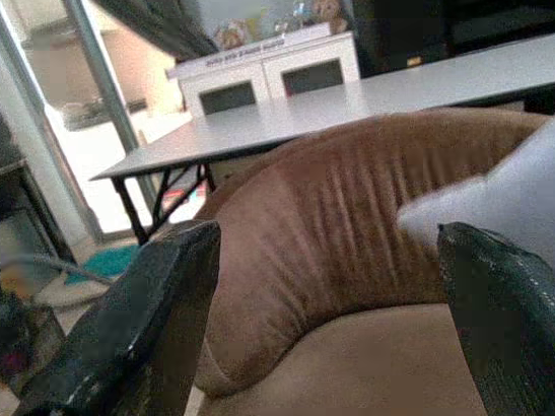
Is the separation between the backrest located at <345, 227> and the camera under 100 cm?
yes

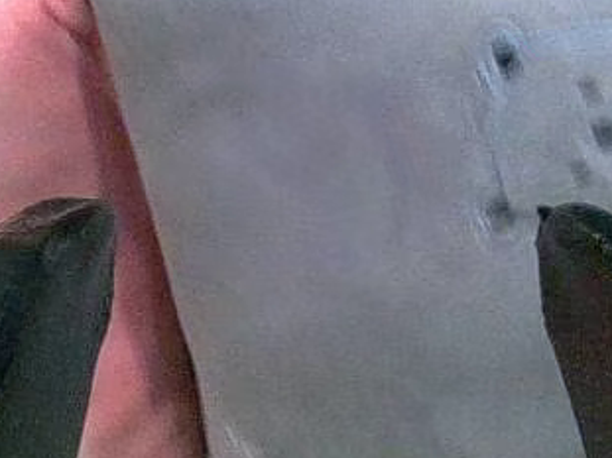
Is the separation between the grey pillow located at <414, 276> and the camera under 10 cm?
no

